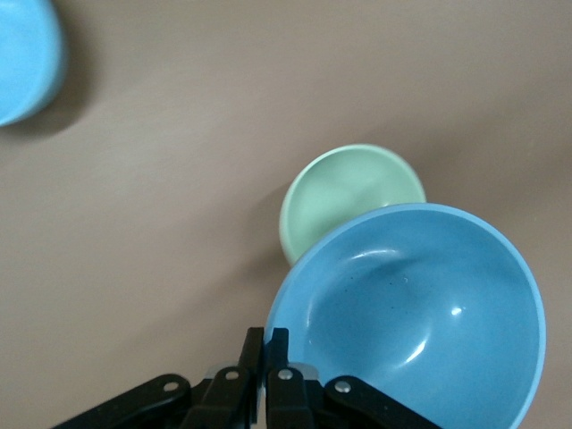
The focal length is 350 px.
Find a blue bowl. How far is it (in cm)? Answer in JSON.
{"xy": [416, 301], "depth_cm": 19.8}
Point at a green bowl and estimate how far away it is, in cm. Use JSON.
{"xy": [354, 179], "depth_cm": 33.5}
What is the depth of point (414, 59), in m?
0.35
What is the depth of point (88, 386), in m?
0.35
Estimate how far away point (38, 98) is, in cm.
25.8
